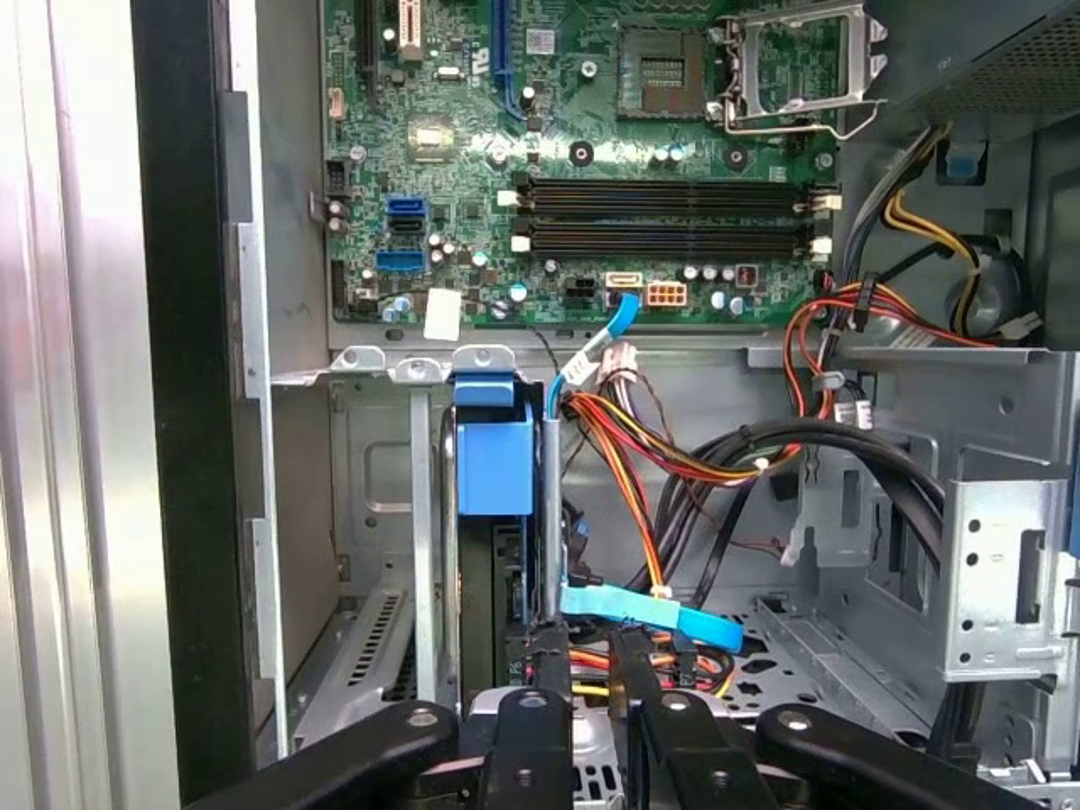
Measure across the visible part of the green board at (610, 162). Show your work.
Real size: about 24.2 cm
Endpoints: (328, 162), (832, 162)
Size in the image = 832 - 328 = 504 px
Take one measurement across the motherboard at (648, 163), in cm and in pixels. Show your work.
Real size: about 24.4 cm
Endpoints: (326, 163), (834, 163)
Size in the image = 834 - 326 = 508 px
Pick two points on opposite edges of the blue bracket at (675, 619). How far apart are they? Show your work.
Real size: about 5.7 cm
Endpoints: (563, 593), (742, 635)
Size in the image = sqrt((742 - 563)^2 + (635 - 593)^2) = 184 px
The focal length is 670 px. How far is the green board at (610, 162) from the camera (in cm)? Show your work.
Depth = focal length * real size / size in the image = 670 * 24.2 / 504 = 32.2 cm
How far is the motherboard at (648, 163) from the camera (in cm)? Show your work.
Depth = focal length * real size / size in the image = 670 * 24.4 / 508 = 32.2 cm
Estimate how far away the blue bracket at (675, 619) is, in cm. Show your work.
Depth = focal length * real size / size in the image = 670 * 5.7 / 184 = 20.8 cm
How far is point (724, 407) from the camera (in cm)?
34.8
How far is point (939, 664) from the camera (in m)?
0.200
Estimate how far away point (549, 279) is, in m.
0.324
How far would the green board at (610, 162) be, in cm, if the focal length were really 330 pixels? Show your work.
Depth = focal length * real size / size in the image = 330 * 24.2 / 504 = 15.8 cm
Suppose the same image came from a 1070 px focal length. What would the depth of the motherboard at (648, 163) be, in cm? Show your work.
Depth = focal length * real size / size in the image = 1070 * 24.4 / 508 = 51.4 cm
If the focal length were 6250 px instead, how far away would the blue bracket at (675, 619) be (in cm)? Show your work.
Depth = focal length * real size / size in the image = 6250 * 5.7 / 184 = 193.6 cm
